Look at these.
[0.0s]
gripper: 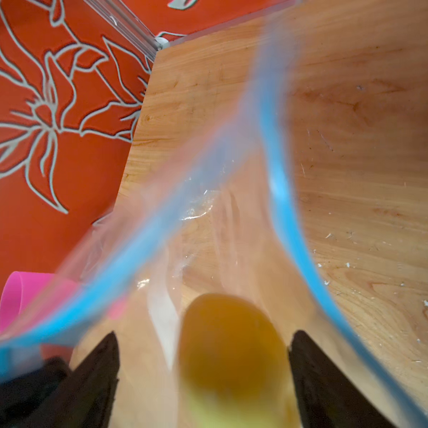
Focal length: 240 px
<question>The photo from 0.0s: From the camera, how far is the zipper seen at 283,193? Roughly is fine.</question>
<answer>30 cm</answer>
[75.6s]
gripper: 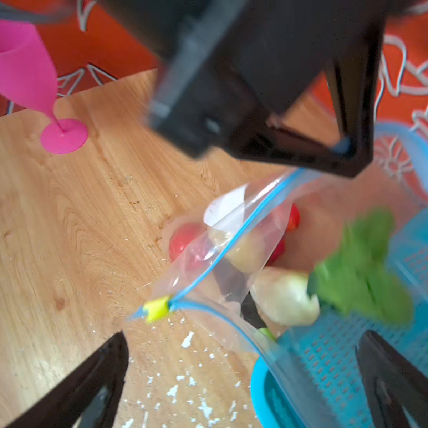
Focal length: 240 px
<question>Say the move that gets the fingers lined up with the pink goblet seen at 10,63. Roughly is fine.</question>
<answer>left: 28 cm / up: 10 cm</answer>
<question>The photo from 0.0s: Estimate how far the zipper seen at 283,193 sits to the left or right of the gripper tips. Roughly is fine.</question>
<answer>right: 10 cm</answer>
